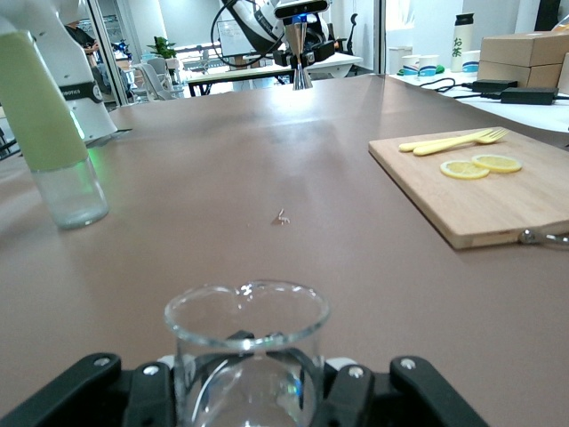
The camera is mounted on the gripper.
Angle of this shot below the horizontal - 27°
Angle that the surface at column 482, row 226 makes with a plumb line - 88°
